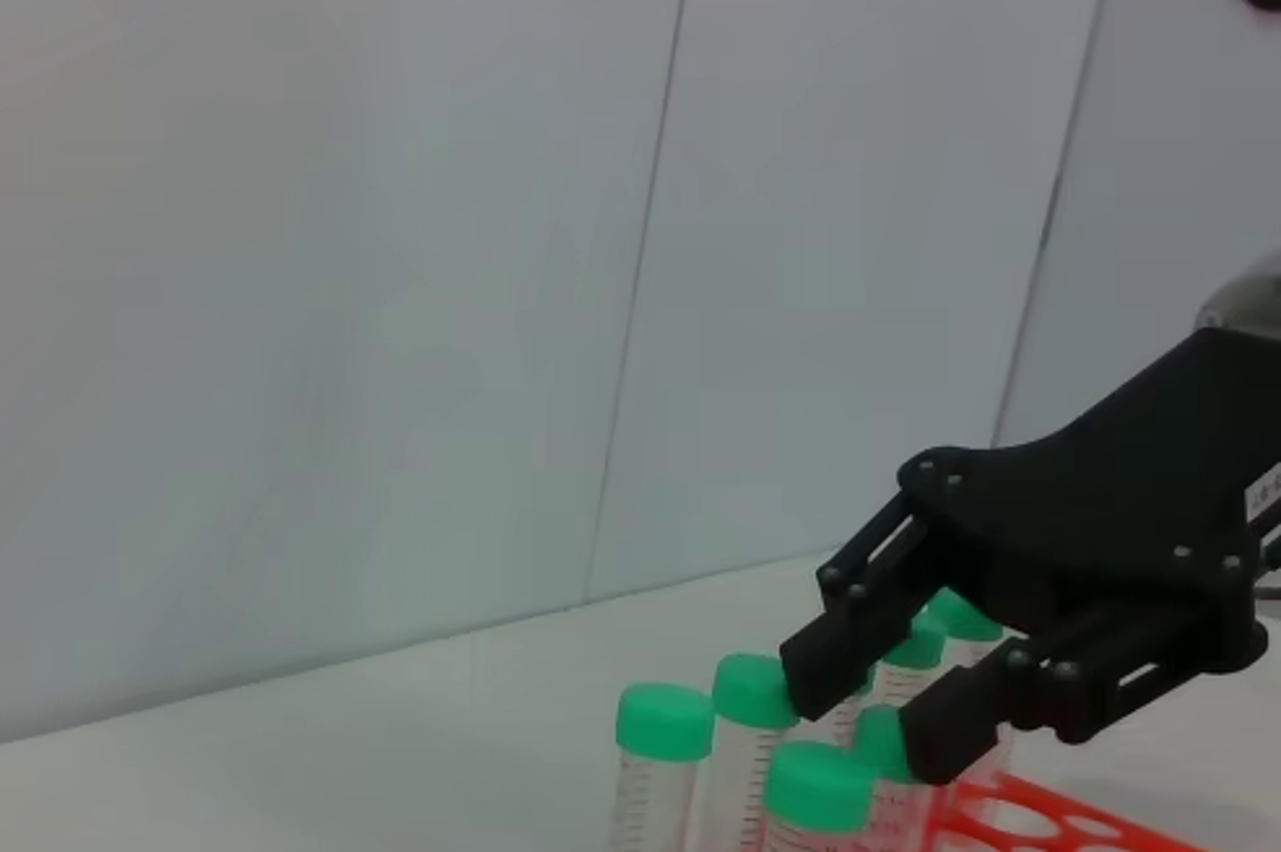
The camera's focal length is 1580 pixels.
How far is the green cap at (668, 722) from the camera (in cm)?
32.6
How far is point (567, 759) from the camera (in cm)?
59.5
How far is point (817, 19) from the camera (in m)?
0.713
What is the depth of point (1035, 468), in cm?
34.4
